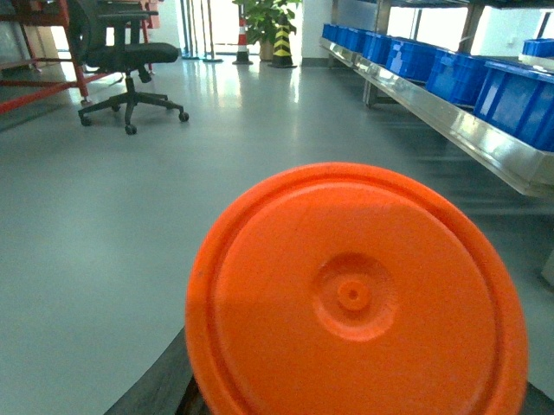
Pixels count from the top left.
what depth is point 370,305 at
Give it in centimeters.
6.8 cm.
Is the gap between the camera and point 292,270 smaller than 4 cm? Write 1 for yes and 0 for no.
0
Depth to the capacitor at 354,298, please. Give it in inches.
Roughly 2.7 in.
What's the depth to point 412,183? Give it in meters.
Around 0.068 m.
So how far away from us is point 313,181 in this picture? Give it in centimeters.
Around 6.7 cm.
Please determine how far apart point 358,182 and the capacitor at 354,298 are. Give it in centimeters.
approx 2.2 cm
